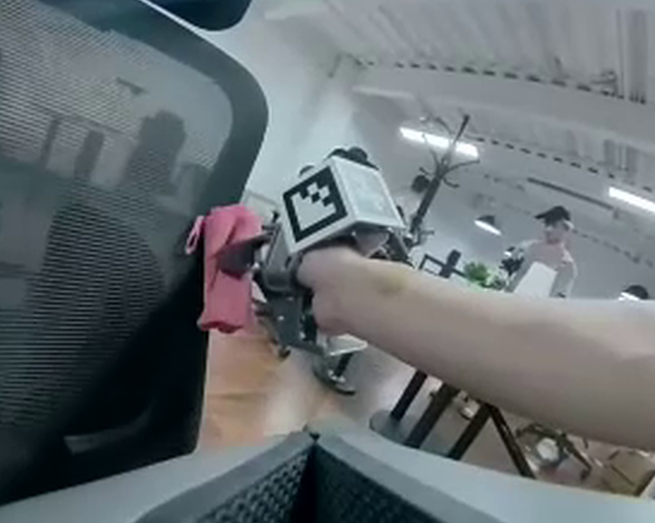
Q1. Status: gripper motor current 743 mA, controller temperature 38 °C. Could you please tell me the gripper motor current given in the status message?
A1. 743 mA

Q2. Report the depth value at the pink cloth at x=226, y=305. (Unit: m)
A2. 0.38 m

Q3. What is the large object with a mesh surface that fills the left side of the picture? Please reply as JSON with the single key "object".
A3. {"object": "office chair backrest"}

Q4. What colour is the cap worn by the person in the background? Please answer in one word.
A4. Black

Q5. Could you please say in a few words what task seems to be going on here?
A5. Wiping an office chair's backrest

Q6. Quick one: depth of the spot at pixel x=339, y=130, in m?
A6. 4.80 m

